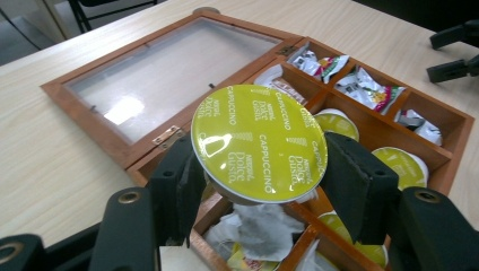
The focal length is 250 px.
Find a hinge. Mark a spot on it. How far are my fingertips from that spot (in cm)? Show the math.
Where the fingertips would meet: at (260, 151), depth ≈ 11.4 cm
Hinge: at (173, 133), depth ≈ 20.9 cm
Ahead = object depth − fingertip depth = 20.9 − 11.4 = 9.5 cm
Right of the fingertips ≈ -6.6 cm
Down from the fingertips ≈ -0.9 cm
Total distance = √(ahead² + right² + down²) = √(9.5² + (-6.6)² + (-0.9)²) = 11.6 cm
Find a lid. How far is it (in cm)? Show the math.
Location: (258, 137)
Edges: (195, 112), (322, 175)
Size in pixels = √((322 − 195)² + (175 − 112)²) = 142 px
True size ≈ 5.1 cm
Depth = focal length × true size ÷ size in pixels = 250 × 5.1 ÷ 142 = 9.0 cm
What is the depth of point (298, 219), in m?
0.174
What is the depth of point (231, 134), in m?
0.088
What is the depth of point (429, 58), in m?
0.385
